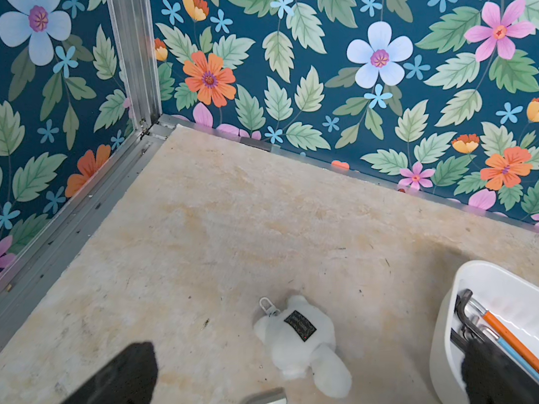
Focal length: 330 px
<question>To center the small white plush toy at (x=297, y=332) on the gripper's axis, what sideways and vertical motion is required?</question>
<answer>Left by 2.0 centimeters / down by 18.9 centimeters</answer>
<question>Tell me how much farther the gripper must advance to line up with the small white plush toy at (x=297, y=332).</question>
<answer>15.8 centimeters</answer>
